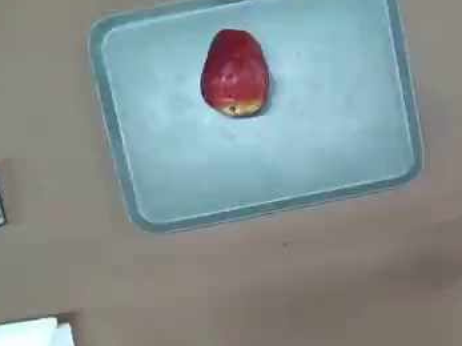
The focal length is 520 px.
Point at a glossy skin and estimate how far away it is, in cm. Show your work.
Pixel: (233, 80)
Edge pixels: (235, 29), (235, 116)
Size in the image = 116 - 29 = 87 px
Actual size ≈ 8.8 cm
Distance = focal length × actual size / size in the image = 520 × 8.8 / 87 = 52.6 cm
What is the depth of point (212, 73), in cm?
51.3
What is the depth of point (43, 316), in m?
0.619
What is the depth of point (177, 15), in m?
0.580
